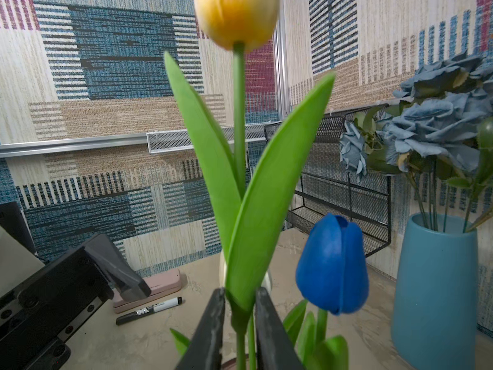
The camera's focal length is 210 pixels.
Prompt: When passing the blue vase at [433, 325] over to the blue tulip at [332, 278], does the object travel rightward in the photo?
Response: No

Prompt: Wedging a spacer between the blue vase at [433, 325] and the blue tulip at [332, 278], should it be placed just right or left of the blue tulip at [332, 278] in the image?
Response: Right

Prompt: Flicking between left and right images of a stereo camera here, which would appear to jump less: the blue vase at [433, 325] or the blue tulip at [332, 278]?
Response: The blue vase

Prompt: Compared with the blue tulip at [332, 278], does the blue vase at [433, 325] need the focus ring turned more toward minimum focus?
Response: No

